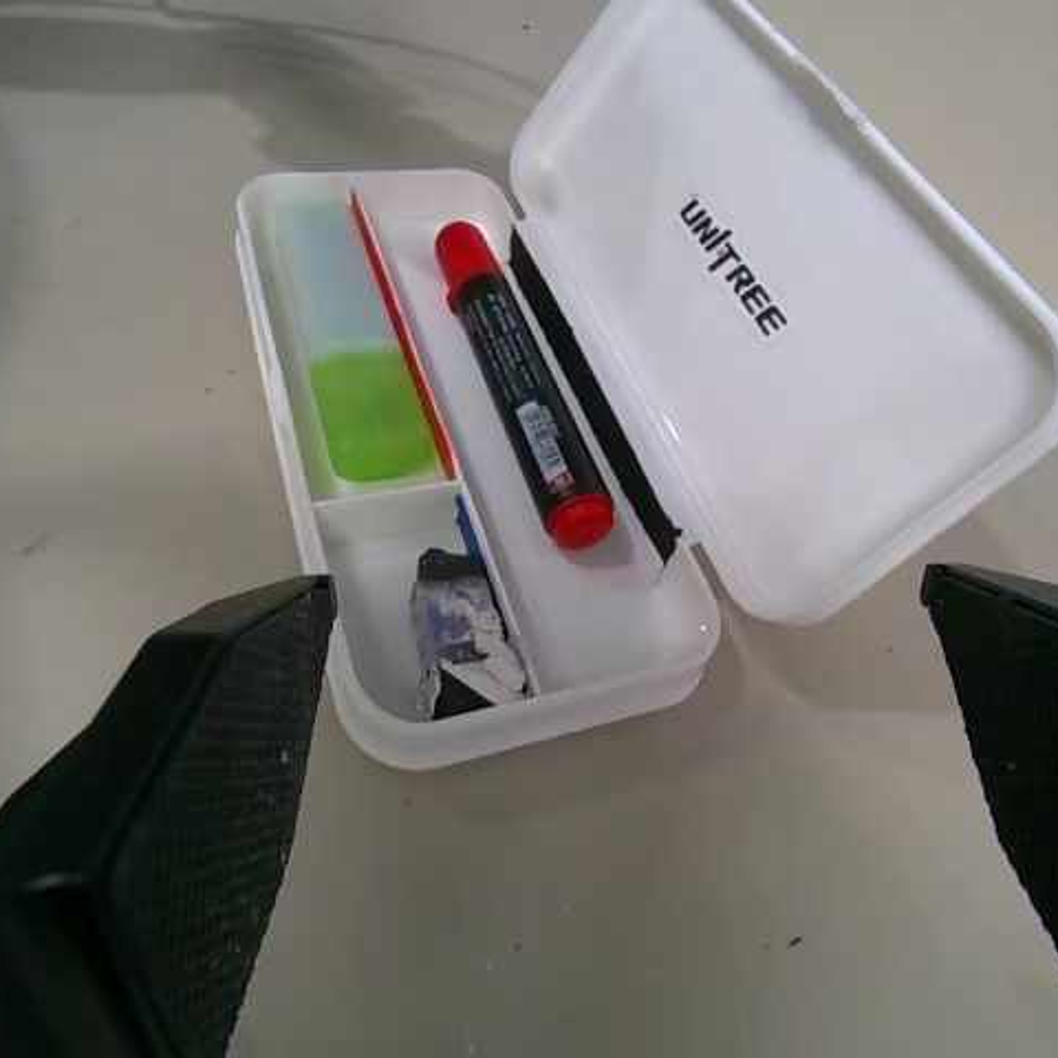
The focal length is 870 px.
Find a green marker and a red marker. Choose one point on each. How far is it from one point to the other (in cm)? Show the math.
Green marker: pixel (362, 384), depth ≈ 22.1 cm
Red marker: pixel (558, 463), depth ≈ 21.1 cm
Gap in the image plane ≈ 5.4 cm
Depth gap = 22.1 − 21.1 = 1.0 cm
Distance = √(gap in the image plane² + depth gap²) = √(5.4² + 1.0²) = 5.5 cm
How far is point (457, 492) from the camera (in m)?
0.208
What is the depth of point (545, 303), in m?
0.259
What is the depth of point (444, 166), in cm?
32.2
